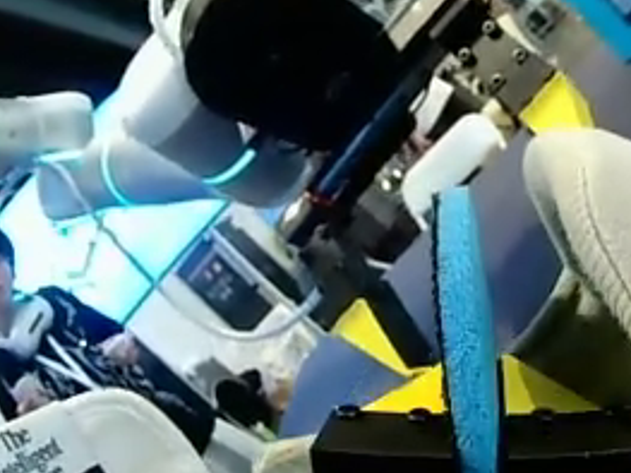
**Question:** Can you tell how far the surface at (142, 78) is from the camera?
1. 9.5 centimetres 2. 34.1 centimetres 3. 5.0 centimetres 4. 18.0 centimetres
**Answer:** 2. 34.1 centimetres

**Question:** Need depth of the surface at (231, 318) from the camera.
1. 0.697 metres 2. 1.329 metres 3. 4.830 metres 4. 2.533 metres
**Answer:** 3. 4.830 metres

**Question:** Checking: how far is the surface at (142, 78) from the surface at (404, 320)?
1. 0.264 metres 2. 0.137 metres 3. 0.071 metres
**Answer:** 1. 0.264 metres

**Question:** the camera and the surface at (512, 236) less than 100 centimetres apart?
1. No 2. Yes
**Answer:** 2. Yes

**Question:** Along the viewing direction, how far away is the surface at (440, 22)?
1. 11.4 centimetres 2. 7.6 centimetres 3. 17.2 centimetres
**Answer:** 3. 17.2 centimetres

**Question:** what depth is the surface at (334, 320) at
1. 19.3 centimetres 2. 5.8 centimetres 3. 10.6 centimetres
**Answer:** 1. 19.3 centimetres

